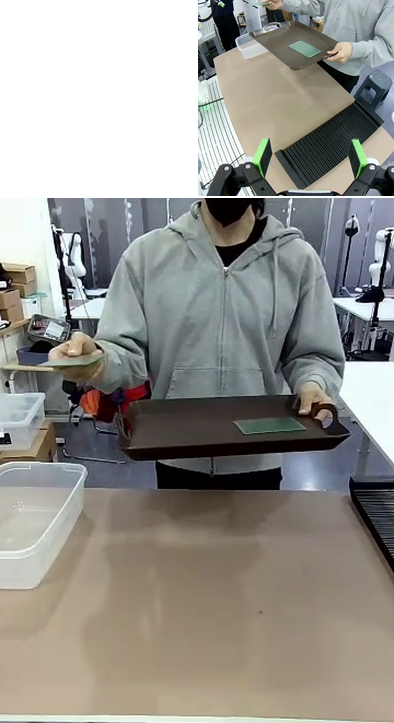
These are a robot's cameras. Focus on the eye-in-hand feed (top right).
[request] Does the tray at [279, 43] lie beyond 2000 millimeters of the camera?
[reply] No
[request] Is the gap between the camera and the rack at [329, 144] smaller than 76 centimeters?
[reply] Yes
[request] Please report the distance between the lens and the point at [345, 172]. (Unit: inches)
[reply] ~20.0 inches
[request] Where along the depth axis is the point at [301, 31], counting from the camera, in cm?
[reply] ~76.5 centimeters
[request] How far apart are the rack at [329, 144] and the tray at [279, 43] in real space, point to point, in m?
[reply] ~0.521 meters
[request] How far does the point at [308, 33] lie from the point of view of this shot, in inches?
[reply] ~29.6 inches
